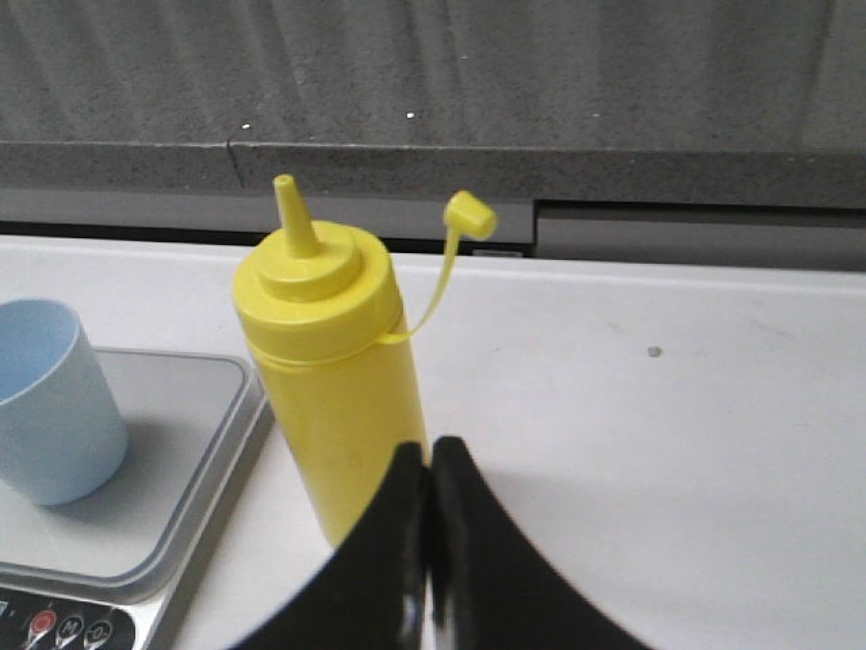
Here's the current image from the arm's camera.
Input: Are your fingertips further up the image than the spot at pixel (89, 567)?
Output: Yep.
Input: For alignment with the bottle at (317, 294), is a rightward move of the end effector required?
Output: Nope.
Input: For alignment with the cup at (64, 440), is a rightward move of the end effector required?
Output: Nope.
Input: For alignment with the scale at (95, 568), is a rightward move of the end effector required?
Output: Nope.
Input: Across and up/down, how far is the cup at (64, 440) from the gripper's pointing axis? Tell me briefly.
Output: Go 6.7 inches to the left and 3.6 inches down.
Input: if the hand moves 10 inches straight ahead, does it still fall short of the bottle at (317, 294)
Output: Nope.
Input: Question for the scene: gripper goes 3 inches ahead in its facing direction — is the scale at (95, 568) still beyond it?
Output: Yep.
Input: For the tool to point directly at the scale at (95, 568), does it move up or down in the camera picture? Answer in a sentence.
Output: Per the wrist feed, pointing the jaws at the scale at (95, 568) needs a move down.
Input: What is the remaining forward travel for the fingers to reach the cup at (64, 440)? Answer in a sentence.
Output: Along where the gripper points, the separation between its tips and the cup at (64, 440) is 6.5 inches.
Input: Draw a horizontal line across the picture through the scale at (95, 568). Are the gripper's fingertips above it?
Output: Yep.
